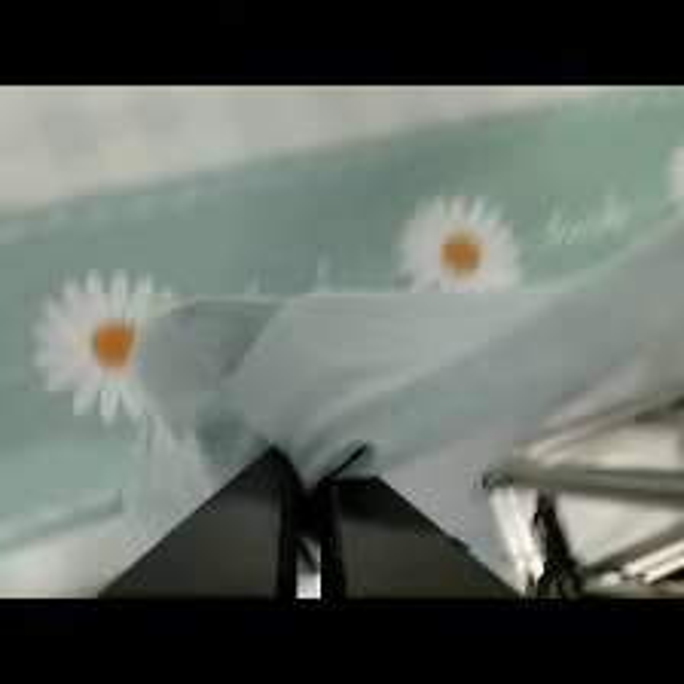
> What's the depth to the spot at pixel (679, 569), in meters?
~0.65 meters
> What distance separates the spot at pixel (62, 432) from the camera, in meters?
~0.53 meters
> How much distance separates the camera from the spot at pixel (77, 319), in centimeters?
~55 centimeters
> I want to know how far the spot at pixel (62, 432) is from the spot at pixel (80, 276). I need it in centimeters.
~12 centimeters
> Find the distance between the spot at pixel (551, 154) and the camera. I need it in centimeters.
~69 centimeters
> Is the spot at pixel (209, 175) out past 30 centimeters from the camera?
yes
